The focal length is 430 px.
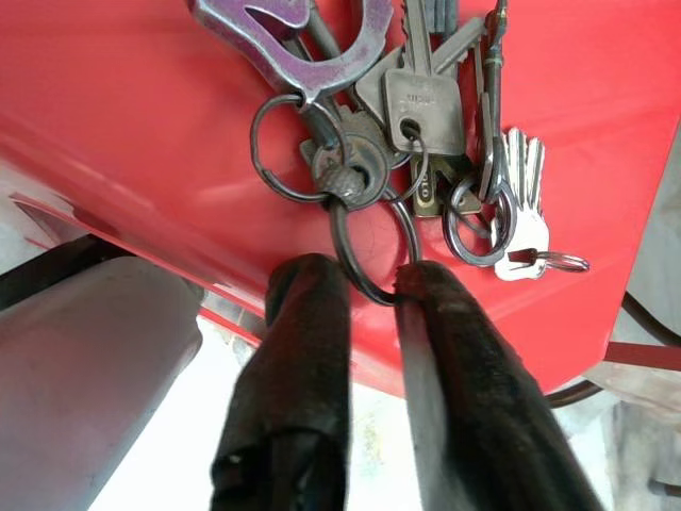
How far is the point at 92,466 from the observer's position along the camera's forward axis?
148 mm

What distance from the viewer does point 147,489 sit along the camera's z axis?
0.51 meters

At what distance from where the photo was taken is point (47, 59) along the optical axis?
79mm

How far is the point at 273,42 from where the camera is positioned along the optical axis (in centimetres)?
8.4

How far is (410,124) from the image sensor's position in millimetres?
103

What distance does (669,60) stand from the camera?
170 millimetres

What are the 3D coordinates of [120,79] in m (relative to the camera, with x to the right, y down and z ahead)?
(-0.043, -0.033, 0.084)

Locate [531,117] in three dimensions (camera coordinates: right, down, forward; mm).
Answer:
(60, -40, 133)

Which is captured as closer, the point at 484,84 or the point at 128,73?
the point at 128,73

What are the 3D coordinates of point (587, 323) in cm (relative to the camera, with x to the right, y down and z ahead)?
(8.8, 2.7, 15.0)

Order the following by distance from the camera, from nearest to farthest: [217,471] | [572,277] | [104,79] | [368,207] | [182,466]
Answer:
[217,471]
[104,79]
[368,207]
[572,277]
[182,466]

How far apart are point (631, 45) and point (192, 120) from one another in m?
0.16

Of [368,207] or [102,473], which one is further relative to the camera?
[102,473]

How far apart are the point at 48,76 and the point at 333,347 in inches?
2.83

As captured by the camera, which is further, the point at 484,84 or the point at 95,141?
the point at 484,84

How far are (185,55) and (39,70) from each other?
0.03 m

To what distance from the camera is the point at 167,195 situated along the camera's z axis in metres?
0.09

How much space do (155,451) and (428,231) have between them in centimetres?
52.7

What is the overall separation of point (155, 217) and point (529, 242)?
0.332ft

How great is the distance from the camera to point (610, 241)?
5.98 inches

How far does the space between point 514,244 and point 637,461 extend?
1.05 metres

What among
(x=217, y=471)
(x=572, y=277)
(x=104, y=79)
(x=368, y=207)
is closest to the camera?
(x=217, y=471)

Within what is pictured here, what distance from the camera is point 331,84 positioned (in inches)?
3.57
